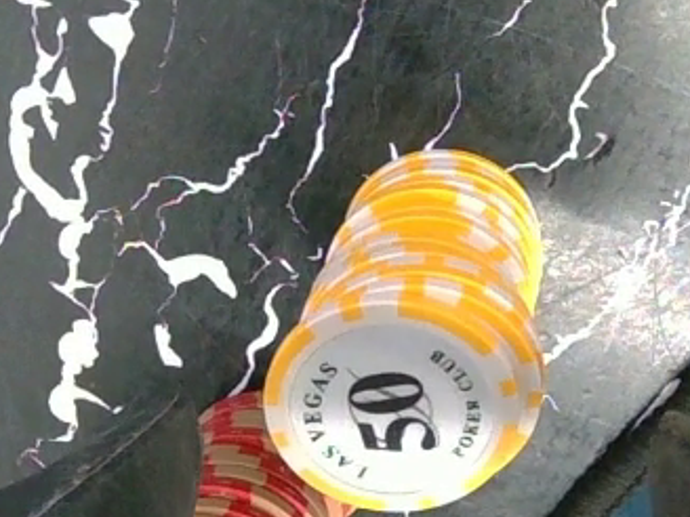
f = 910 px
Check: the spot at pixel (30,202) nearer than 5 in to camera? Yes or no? No
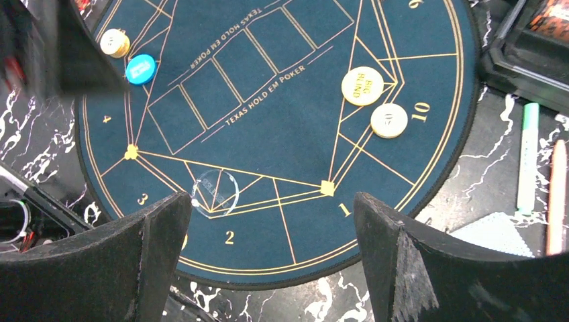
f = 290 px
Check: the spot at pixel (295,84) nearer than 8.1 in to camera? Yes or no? No
